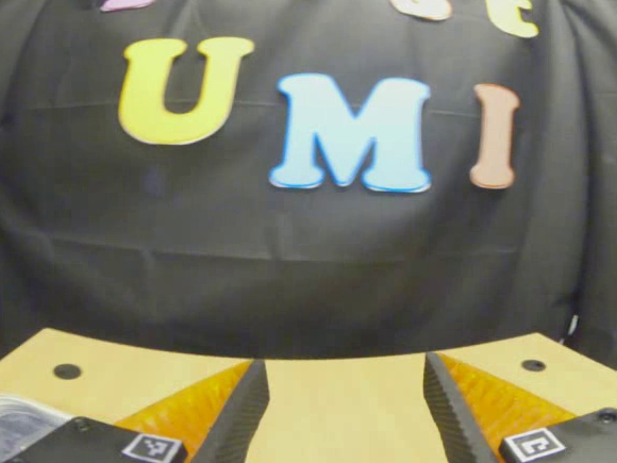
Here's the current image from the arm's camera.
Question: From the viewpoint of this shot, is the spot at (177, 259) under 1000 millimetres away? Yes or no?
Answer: Yes

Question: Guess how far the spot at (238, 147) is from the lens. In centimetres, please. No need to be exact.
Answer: About 84 centimetres

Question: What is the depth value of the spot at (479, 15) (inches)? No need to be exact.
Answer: About 32 inches

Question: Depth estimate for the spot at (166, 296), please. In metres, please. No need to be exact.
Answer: About 0.84 metres

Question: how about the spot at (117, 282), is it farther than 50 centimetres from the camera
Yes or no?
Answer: Yes

